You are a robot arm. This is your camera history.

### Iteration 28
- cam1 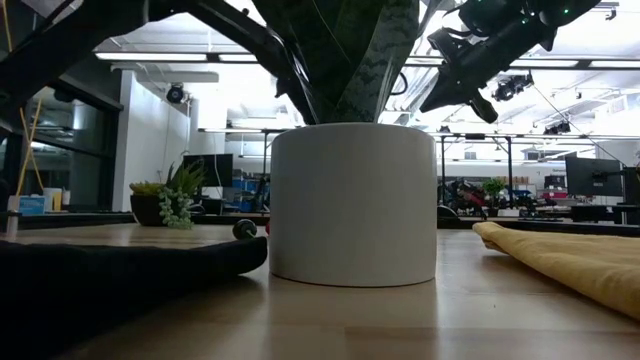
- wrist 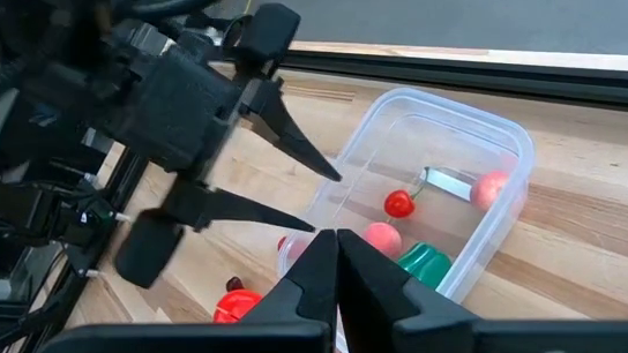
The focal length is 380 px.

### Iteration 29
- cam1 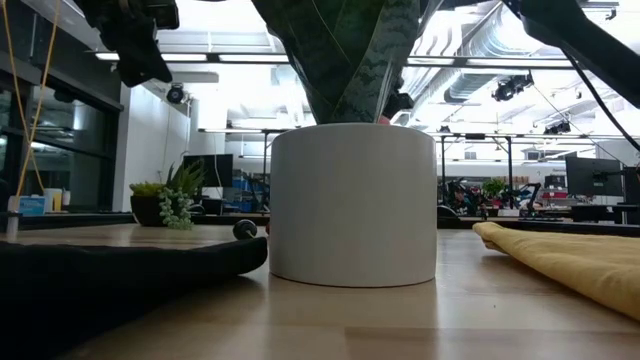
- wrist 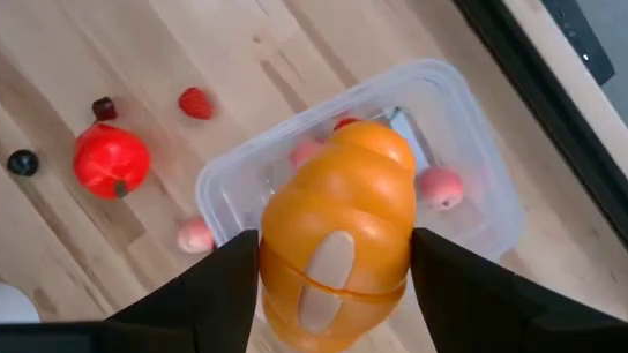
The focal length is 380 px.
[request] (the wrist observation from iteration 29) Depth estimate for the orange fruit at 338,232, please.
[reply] Roughly 8.8 cm.
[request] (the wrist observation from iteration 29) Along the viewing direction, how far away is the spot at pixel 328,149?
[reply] 10.1 cm, roughly.
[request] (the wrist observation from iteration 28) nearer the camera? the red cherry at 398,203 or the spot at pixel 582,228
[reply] I'd say the spot at pixel 582,228.
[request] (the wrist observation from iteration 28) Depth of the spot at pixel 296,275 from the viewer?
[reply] Estimated at 7.5 cm.
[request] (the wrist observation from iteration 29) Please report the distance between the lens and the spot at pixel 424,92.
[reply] The camera is 28.4 cm from the spot at pixel 424,92.
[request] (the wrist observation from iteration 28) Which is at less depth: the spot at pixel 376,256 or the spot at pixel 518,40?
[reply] The spot at pixel 376,256 is closer.
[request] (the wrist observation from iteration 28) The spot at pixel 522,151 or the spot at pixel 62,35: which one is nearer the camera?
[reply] The spot at pixel 62,35.
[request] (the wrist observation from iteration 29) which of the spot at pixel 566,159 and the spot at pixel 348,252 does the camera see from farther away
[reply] My answer is the spot at pixel 566,159.
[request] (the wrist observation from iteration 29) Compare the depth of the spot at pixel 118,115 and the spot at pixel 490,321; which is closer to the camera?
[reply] It's the spot at pixel 490,321.
